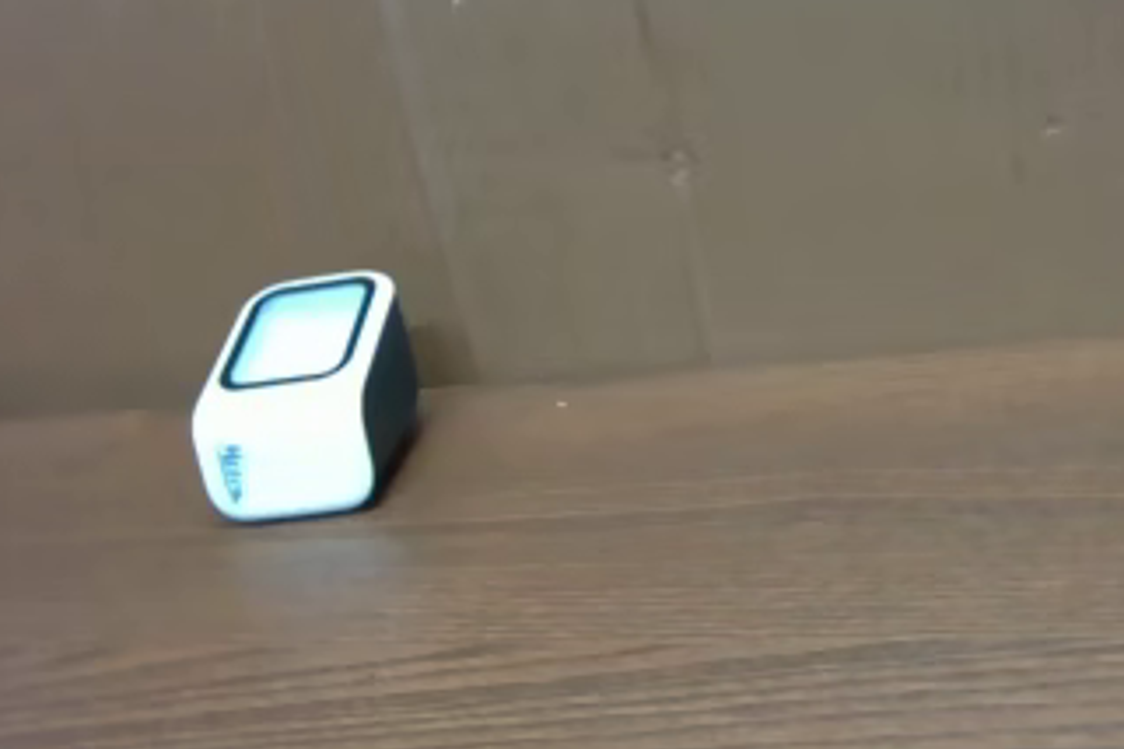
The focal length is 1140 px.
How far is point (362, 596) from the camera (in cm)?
49.6
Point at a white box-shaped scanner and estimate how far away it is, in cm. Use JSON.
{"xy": [302, 425], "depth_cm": 54.9}
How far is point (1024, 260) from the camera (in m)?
0.594
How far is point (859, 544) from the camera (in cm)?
46.5
